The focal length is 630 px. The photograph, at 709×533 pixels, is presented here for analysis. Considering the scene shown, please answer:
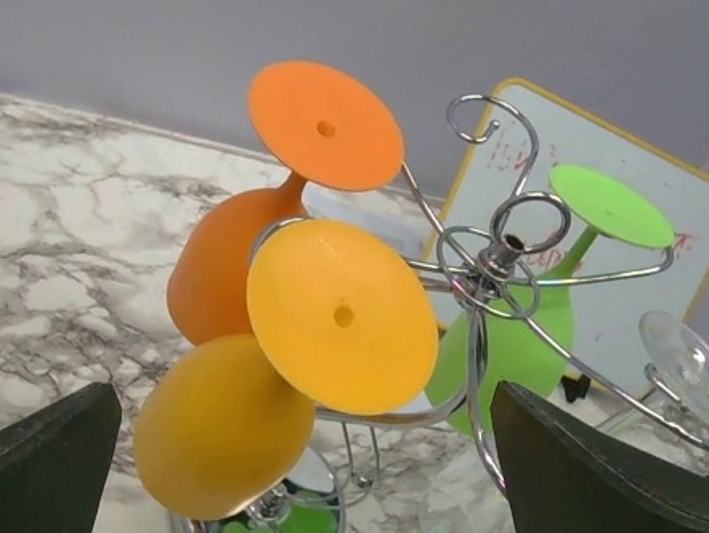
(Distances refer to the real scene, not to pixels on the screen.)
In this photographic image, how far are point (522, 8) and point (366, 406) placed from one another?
648mm

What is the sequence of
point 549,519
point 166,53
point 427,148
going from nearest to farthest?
point 549,519 < point 166,53 < point 427,148

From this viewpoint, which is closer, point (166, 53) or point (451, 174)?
point (166, 53)

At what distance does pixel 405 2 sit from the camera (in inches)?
27.33

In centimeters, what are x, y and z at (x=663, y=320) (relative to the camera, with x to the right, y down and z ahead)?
(14.1, 2.5, 29.0)

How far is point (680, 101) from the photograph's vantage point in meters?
0.887

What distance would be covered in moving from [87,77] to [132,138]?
7.7 cm

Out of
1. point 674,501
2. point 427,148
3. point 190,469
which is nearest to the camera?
point 674,501

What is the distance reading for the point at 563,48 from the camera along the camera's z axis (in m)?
0.782

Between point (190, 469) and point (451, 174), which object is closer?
point (190, 469)

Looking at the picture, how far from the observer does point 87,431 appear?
0.126 m

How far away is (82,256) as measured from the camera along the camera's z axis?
0.587 meters

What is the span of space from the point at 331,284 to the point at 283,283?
0.78 inches

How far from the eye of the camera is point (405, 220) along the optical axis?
85.2 cm

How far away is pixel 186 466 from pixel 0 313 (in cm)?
32.5

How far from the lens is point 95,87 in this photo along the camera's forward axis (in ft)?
2.306

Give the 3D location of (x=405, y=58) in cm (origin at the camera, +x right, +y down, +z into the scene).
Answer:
(5.8, -23.9, 75.1)

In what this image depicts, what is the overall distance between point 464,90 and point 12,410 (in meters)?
0.617

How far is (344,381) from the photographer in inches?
8.08

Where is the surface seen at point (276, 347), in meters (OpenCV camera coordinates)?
(-0.025, 0.026, 0.196)

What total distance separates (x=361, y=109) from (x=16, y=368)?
368mm

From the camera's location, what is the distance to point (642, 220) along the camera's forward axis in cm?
35.5

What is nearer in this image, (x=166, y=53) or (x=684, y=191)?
(x=166, y=53)
